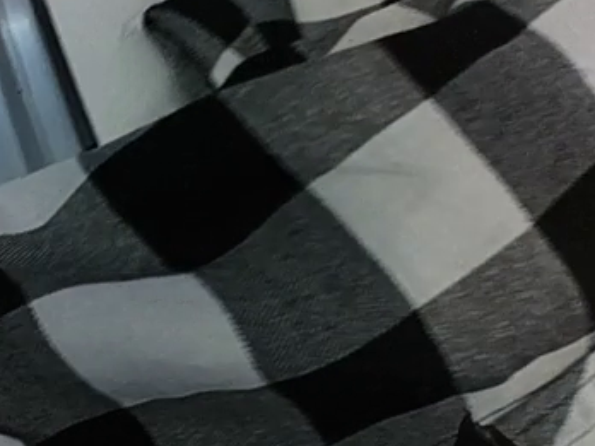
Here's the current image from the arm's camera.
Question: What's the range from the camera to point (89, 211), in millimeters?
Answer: 142 millimeters

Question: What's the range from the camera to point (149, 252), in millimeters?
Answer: 141 millimeters

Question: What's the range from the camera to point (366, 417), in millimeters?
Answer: 147 millimeters

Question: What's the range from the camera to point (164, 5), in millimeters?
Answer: 169 millimeters

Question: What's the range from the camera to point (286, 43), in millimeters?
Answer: 177 millimeters

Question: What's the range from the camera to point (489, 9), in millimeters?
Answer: 148 millimeters

